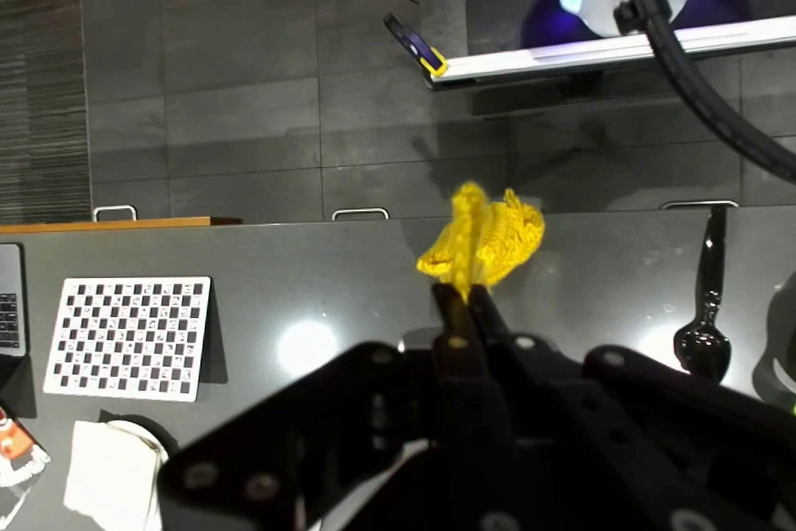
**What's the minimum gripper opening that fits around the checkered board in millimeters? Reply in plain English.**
The span of the checkered board from edge to edge is 204 mm.

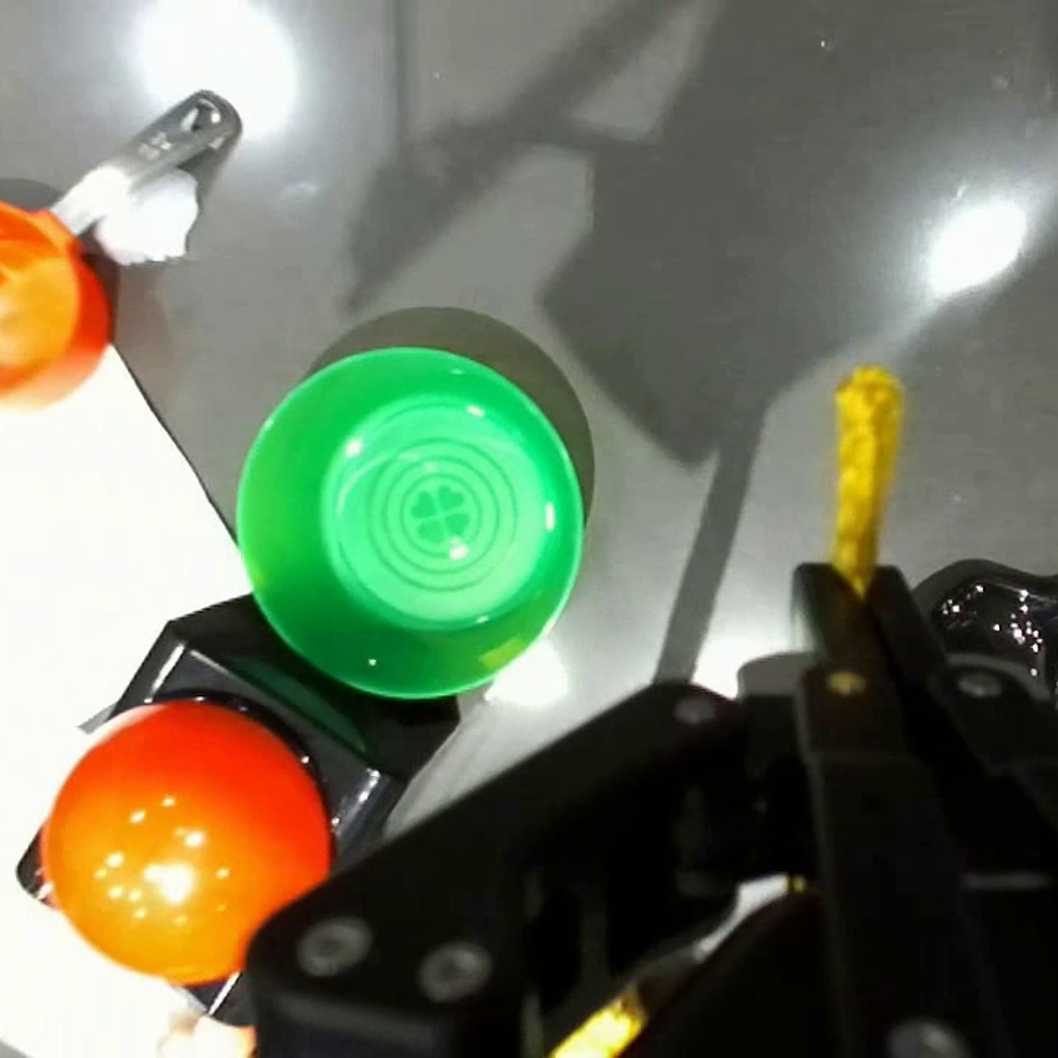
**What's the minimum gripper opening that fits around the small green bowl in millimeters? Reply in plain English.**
The span of the small green bowl from edge to edge is 120 mm.

